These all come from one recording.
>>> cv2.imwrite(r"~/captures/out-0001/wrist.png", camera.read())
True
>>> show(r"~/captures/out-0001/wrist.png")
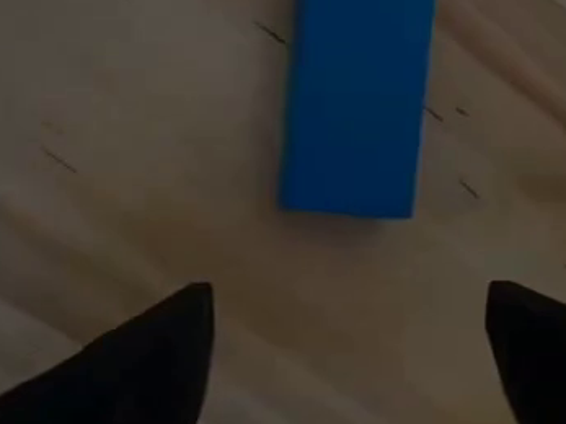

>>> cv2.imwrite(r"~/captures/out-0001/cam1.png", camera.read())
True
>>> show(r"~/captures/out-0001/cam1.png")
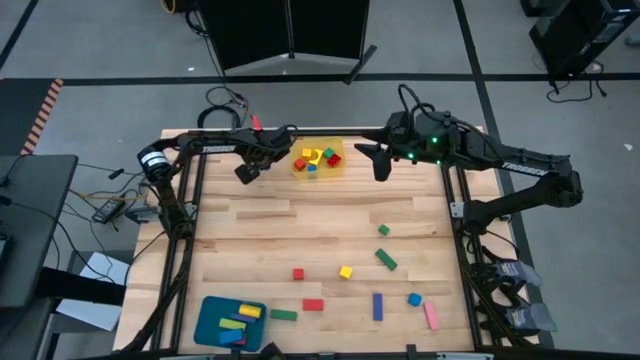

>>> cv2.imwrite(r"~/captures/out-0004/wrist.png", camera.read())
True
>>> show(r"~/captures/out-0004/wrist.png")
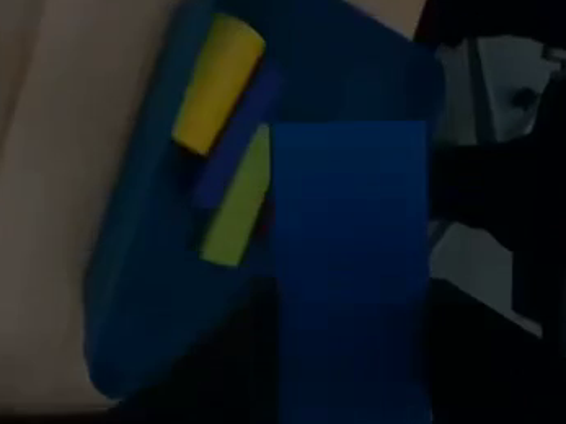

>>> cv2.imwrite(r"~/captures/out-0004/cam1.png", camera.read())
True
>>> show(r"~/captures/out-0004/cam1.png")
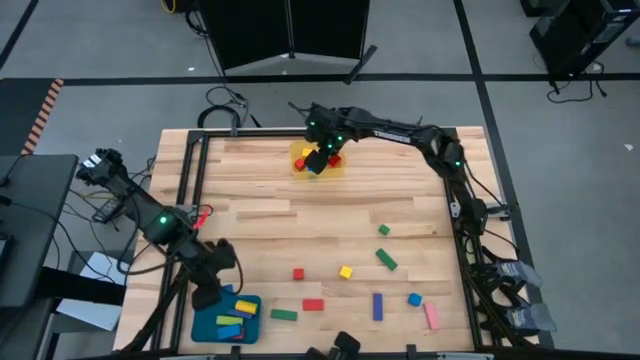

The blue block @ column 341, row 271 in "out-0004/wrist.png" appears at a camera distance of 92 millimeters.
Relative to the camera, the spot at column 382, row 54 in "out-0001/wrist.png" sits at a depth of 108 millimeters.
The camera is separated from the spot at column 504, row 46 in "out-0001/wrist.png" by 125 millimeters.
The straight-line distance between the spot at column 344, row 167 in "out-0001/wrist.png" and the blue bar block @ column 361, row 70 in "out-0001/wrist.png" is 20 millimeters.
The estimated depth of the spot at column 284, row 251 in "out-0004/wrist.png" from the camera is 93 millimeters.
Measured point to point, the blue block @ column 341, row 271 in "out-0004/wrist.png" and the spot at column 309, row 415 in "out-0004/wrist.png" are 27 millimeters apart.
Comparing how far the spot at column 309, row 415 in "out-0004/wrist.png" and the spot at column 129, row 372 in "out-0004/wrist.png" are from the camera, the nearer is the spot at column 309, row 415 in "out-0004/wrist.png".
